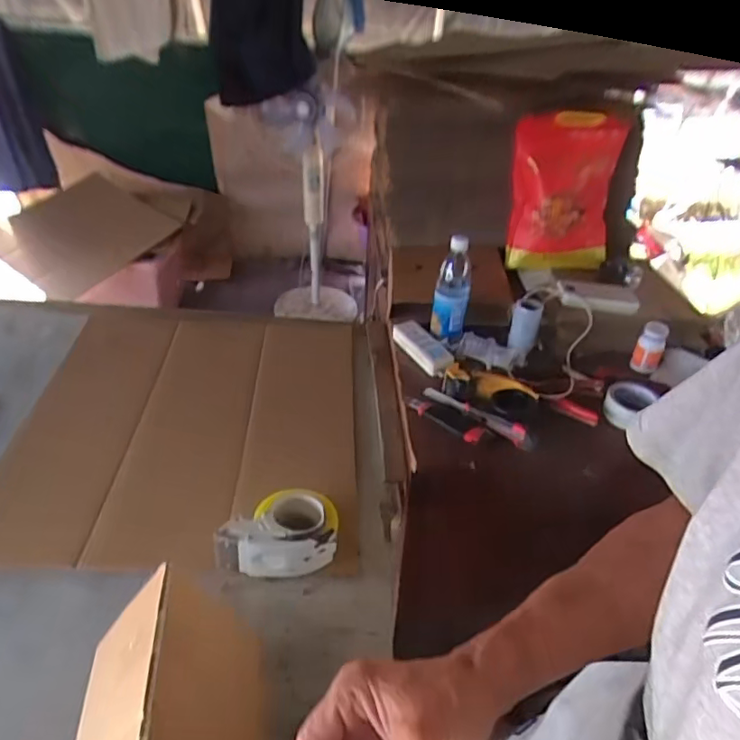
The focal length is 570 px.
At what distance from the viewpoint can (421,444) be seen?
0.94 meters

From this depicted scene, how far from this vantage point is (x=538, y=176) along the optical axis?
45.73 inches

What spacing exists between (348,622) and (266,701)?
14.2 centimetres

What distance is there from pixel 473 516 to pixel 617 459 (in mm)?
267

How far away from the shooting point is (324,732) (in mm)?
340

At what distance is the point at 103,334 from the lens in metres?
1.30

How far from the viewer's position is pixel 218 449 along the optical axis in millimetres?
1575

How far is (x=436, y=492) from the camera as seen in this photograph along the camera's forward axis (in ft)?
2.91

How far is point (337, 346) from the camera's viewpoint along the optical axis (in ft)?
4.73

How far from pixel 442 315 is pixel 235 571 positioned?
61.7cm

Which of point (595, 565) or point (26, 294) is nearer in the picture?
point (595, 565)

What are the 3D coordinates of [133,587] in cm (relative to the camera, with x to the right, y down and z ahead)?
(-32.2, 29.7, 76.9)

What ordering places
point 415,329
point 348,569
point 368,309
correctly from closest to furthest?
point 348,569, point 415,329, point 368,309

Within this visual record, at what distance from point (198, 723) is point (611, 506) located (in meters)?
0.72

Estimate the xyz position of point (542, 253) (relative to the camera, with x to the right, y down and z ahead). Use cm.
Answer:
(37.7, -25.5, 123.3)

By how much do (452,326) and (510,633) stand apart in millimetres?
820

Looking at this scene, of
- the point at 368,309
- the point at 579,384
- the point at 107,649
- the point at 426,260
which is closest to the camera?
the point at 107,649

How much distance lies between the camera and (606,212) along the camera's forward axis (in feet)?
3.94

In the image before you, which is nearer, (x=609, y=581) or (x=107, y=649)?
(x=609, y=581)

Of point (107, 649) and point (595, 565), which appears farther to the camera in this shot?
point (107, 649)

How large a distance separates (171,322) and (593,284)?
1011 millimetres

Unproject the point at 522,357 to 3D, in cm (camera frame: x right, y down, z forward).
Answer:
(30.3, -2.4, 112.6)

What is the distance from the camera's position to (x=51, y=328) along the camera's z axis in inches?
52.93
